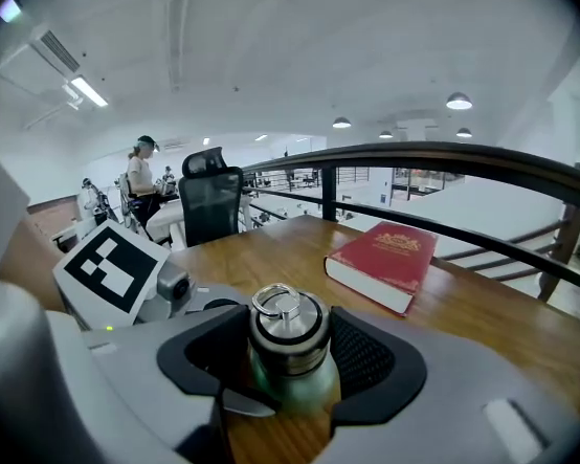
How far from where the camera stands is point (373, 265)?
254mm

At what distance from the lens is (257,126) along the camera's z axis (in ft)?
13.074

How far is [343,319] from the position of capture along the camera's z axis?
0.085m

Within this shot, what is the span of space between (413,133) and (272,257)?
248.75 inches

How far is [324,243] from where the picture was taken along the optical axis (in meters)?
0.451

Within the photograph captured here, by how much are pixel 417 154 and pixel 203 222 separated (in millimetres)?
1163

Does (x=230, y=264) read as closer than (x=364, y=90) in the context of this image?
Yes

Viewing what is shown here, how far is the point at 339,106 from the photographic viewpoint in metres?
4.079

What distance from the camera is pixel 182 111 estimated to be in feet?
8.983

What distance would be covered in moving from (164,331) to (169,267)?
71mm

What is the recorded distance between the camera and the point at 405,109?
3.344 metres

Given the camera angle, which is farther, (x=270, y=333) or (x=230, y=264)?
(x=230, y=264)

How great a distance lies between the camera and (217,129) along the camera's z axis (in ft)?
11.667

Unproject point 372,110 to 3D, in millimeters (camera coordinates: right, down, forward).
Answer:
(2619, -3886, 3933)

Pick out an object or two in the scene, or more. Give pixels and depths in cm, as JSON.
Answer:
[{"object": "lid", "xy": [287, 321], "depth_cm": 9.5}]

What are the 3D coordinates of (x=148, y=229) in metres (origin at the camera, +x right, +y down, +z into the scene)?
(-1.033, -0.013, 0.924)

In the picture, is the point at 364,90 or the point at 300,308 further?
the point at 364,90

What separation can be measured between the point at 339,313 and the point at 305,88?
17.110 feet
